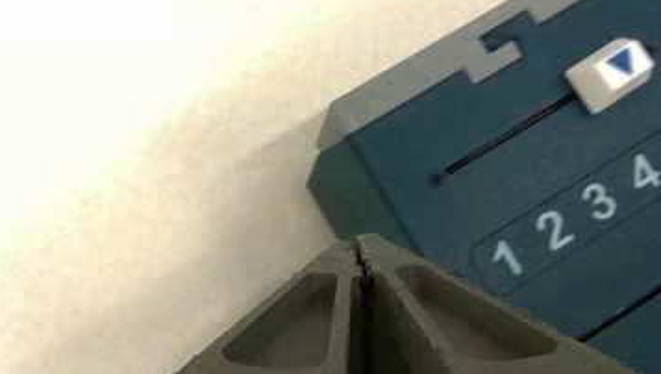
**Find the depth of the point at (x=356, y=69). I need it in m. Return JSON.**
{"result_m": 0.306}

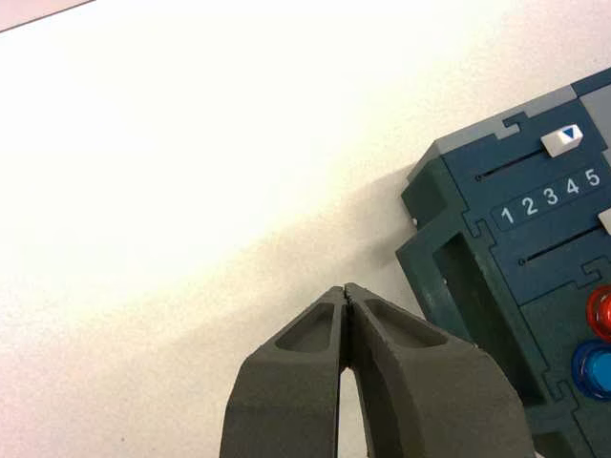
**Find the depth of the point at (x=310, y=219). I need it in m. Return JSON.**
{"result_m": 0.330}

